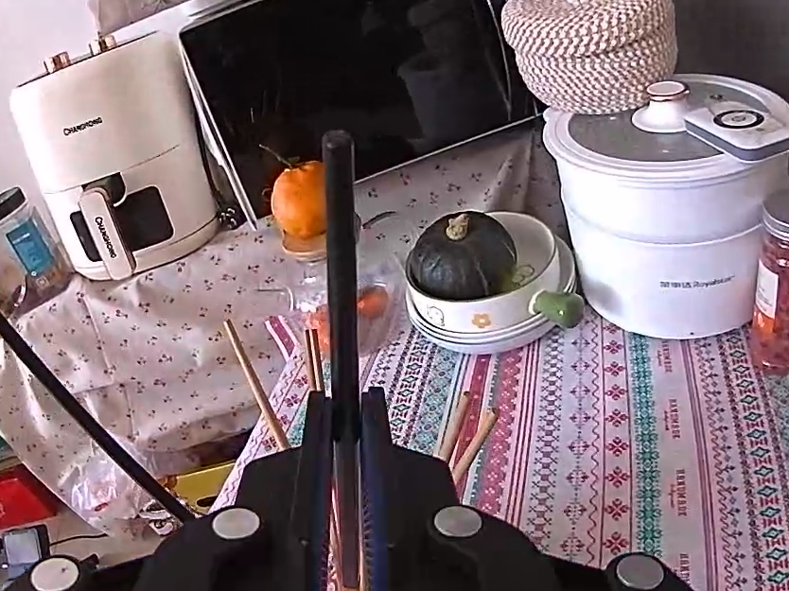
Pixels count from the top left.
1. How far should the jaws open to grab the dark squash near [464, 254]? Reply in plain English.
Just about 0.101 m.
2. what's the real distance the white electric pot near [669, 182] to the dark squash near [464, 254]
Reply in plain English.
Around 0.203 m, point to point.
